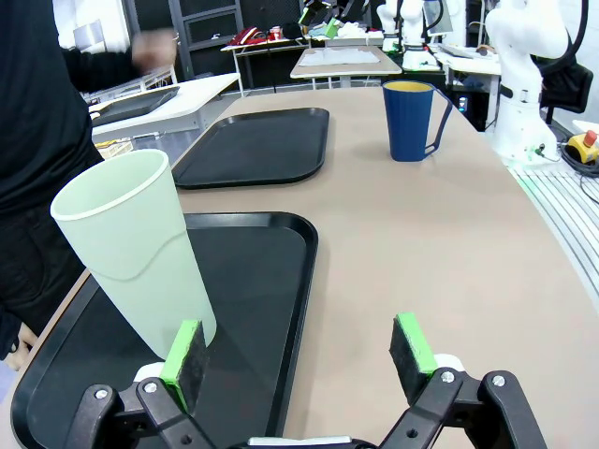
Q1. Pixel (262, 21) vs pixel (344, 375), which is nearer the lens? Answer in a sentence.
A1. That's pixel (344, 375).

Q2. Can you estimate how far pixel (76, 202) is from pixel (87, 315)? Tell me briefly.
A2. Somewhere around 18.0 cm.

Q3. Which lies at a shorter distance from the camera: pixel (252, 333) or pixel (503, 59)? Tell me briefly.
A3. Pixel (252, 333), it seems.

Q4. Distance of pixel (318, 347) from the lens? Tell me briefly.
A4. Close to 26.6 cm.

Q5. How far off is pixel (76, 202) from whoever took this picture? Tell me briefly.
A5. Roughly 19.7 cm from the viewpoint.

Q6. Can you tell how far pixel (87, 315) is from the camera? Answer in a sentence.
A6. The depth is 31.3 cm.

